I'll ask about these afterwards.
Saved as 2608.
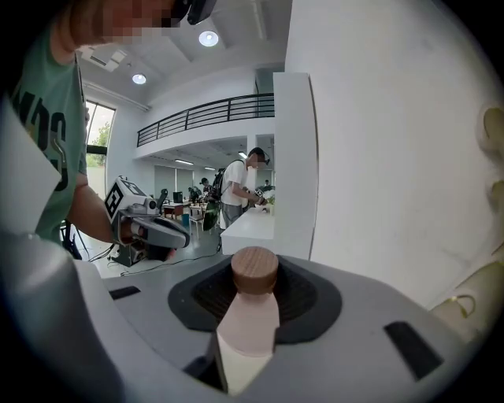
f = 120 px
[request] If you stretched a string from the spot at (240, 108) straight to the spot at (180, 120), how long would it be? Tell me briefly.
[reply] ~7.3ft
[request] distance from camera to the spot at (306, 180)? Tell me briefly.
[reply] 2.1ft or so.
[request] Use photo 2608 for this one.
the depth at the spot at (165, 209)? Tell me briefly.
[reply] Somewhere near 12.3ft.
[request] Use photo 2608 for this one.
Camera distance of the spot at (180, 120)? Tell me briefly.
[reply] Around 10.9ft.
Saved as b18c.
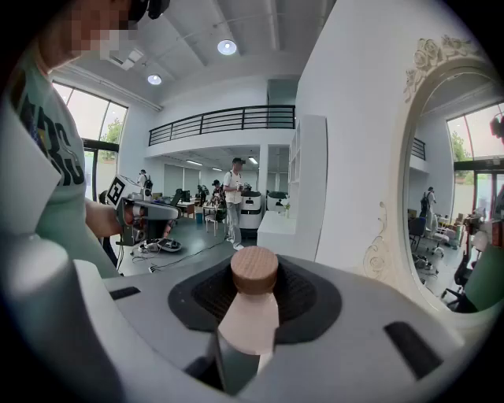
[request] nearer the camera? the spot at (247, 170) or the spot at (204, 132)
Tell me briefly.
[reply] Going with the spot at (204, 132).
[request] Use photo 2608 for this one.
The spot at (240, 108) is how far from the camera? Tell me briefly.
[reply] Depth: 9.7ft.
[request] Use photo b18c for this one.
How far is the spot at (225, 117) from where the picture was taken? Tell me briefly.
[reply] 11.4ft, roughly.
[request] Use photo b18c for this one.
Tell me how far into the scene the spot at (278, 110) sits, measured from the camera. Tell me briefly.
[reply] It's about 10.3ft away.
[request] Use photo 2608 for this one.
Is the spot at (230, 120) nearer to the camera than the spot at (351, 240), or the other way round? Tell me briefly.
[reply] The nearer one is the spot at (351, 240).
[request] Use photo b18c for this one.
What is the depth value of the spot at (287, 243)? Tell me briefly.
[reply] Maybe 3.7ft.
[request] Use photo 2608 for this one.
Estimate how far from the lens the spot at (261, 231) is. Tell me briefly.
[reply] That's 2.9ft.
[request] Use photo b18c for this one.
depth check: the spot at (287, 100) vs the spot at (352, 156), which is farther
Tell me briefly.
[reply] The spot at (287, 100).
